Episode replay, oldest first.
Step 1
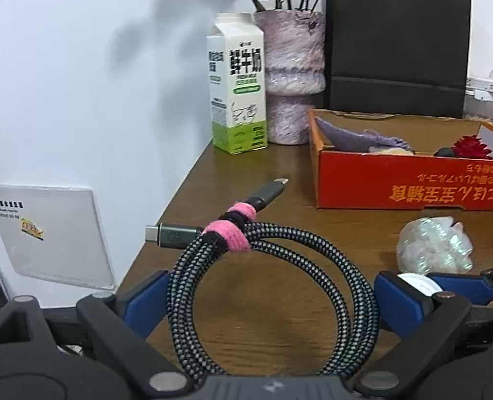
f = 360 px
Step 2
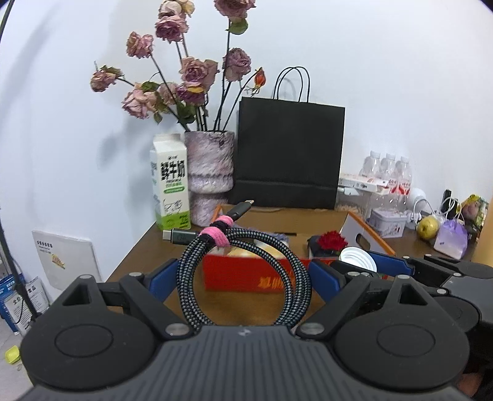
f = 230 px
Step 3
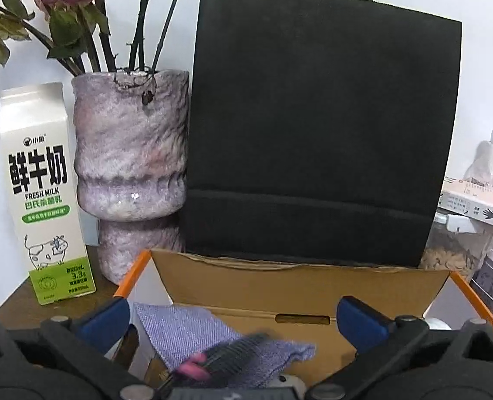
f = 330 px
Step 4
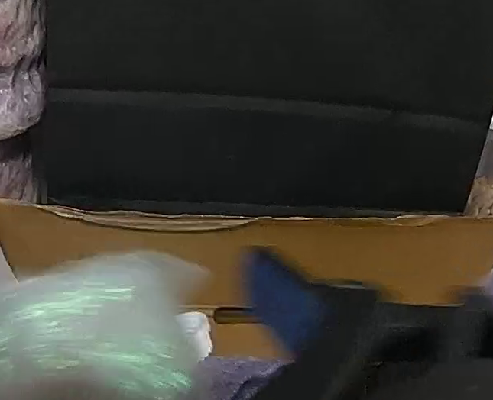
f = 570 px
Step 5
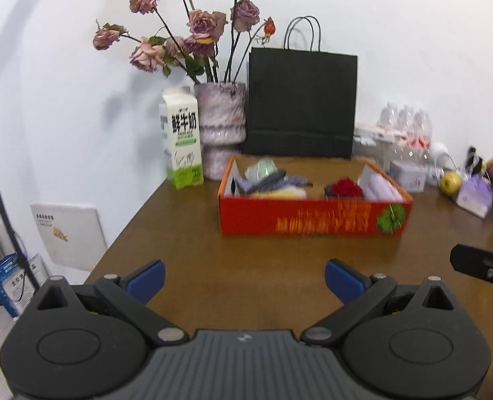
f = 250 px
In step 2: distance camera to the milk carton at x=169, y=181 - 496 mm.
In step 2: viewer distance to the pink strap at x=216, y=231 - 156 mm.
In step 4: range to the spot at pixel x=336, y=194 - 326 mm.
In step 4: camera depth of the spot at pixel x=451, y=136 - 316 mm.
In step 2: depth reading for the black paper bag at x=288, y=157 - 527 mm.
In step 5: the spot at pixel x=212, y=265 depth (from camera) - 336 mm.
